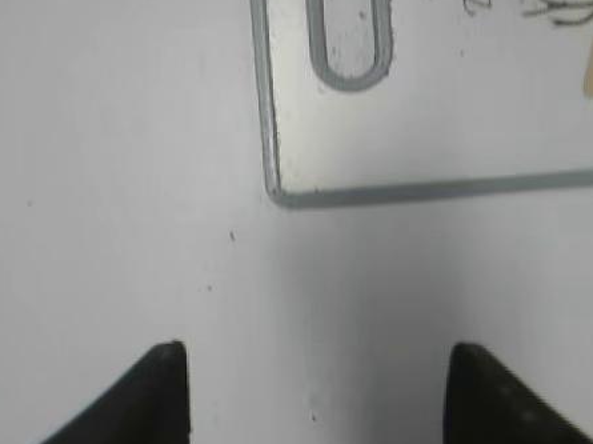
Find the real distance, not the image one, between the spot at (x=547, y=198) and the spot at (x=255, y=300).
~15.5 centimeters

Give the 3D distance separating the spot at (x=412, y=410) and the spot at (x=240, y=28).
~21.1 centimeters

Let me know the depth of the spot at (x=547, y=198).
~32.1 centimeters

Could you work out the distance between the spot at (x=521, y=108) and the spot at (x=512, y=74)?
~1.7 centimeters

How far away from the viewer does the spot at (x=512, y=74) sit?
~31.5 centimeters

